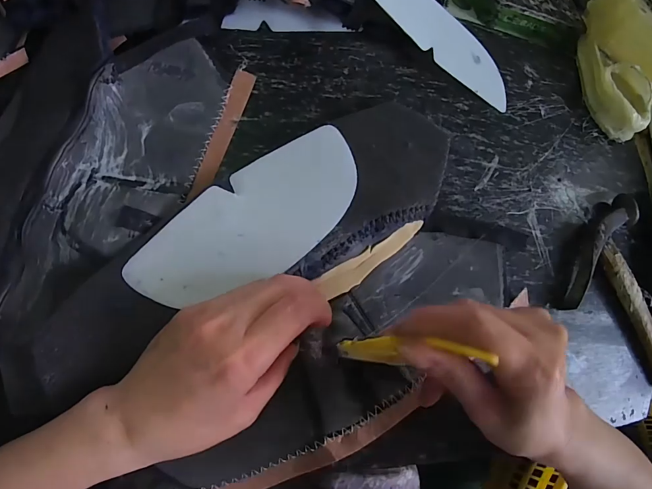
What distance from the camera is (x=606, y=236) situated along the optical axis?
0.998ft

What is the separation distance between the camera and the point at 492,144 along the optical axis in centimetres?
32.2

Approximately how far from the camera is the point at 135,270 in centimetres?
22.3

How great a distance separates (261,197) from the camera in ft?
0.843

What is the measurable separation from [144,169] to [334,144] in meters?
0.132

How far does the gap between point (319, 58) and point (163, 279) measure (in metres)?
0.212

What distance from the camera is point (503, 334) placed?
154 mm

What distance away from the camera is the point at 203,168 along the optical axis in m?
0.269

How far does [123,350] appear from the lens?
198 mm

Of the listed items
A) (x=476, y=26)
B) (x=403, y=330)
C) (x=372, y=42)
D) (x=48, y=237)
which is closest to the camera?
(x=403, y=330)

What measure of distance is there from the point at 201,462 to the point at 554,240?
328 millimetres

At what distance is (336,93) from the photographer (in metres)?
0.303

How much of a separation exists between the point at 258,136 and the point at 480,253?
0.181 m

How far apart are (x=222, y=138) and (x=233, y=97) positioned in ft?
0.114

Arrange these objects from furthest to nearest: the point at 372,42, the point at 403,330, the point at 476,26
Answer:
the point at 476,26
the point at 372,42
the point at 403,330

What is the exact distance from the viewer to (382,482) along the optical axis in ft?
1.214

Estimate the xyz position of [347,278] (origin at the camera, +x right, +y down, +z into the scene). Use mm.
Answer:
(14, 22, 265)

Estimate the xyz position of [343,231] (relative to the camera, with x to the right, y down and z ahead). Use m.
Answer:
(0.011, -0.008, 0.260)

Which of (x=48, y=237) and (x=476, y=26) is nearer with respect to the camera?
(x=48, y=237)

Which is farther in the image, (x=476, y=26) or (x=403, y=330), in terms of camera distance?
(x=476, y=26)

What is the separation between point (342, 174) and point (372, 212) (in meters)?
0.032

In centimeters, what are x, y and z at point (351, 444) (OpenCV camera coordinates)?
(1.9, 12.5, 23.5)

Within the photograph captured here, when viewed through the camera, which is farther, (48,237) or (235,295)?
(48,237)
